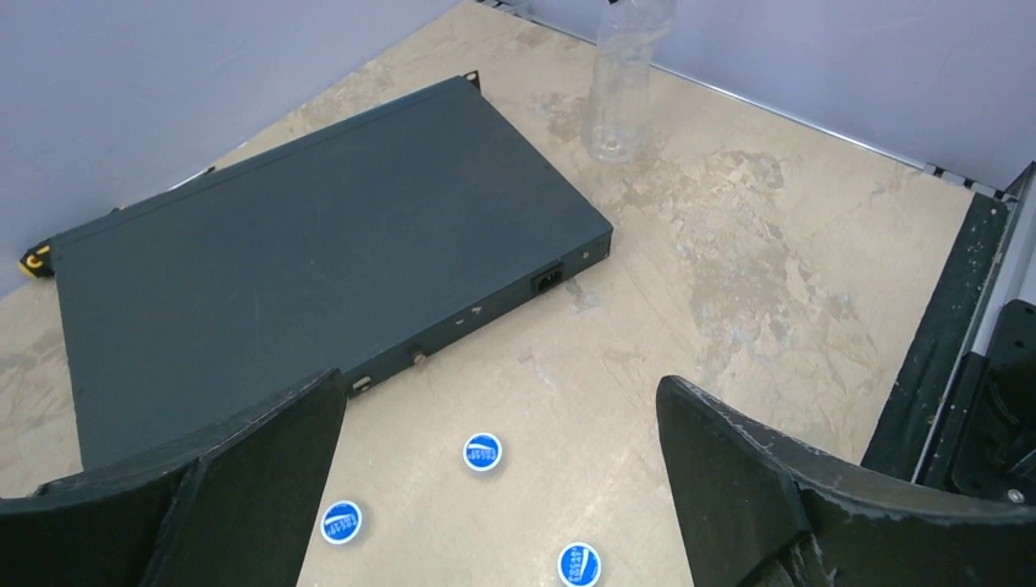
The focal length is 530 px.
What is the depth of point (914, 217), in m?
0.524
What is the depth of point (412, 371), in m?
0.448
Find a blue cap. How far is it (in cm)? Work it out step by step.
Location: (577, 561)
Edge pixels: (558, 564), (600, 564)
Span in pixels = 600 − 558 = 42 px
Actual span ≈ 2.8 cm
Depth = focal length × actual span / span in pixels = 530 × 2.8 / 42 = 35.3 cm
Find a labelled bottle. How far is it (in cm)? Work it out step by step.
Location: (620, 100)
Edge pixels: (593, 69), (648, 82)
Span in pixels = √((648 − 593)² + (82 − 69)²) = 57 px
Actual span ≈ 5.5 cm
Depth = focal length × actual span / span in pixels = 530 × 5.5 / 57 = 51.1 cm
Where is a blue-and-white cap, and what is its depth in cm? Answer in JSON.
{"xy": [484, 449], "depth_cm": 39.3}
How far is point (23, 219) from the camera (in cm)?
49.4
